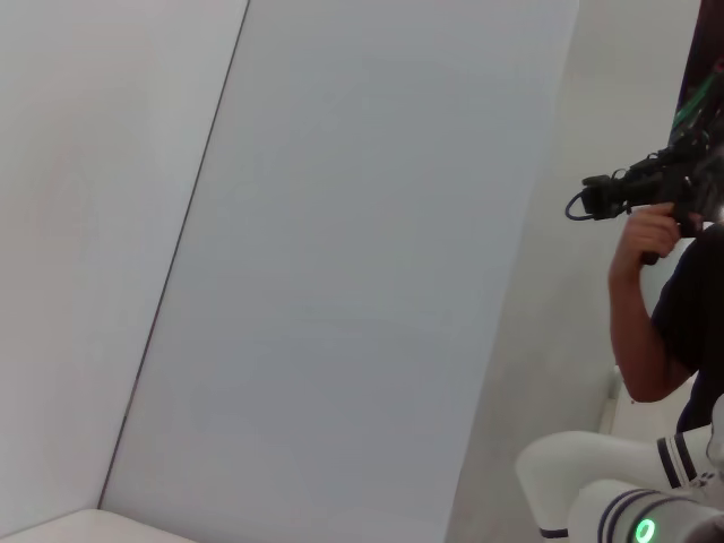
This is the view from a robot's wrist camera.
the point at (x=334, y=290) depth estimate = 0.77 meters
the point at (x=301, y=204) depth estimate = 0.78 meters
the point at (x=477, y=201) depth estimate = 0.76 meters
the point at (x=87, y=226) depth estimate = 0.63 meters
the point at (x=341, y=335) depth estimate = 0.76 meters
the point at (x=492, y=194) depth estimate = 0.76 meters
